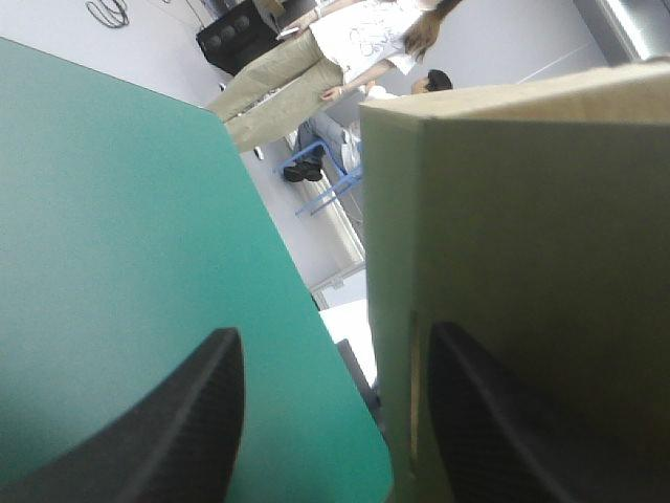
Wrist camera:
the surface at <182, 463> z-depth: 77 mm.
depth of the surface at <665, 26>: 2803 mm.
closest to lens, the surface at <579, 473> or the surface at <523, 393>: The surface at <579, 473>.
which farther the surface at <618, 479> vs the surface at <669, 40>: The surface at <669, 40>.
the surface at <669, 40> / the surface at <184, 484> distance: 3451 mm.
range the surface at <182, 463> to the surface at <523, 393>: 54 mm.
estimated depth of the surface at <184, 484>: 78 mm.
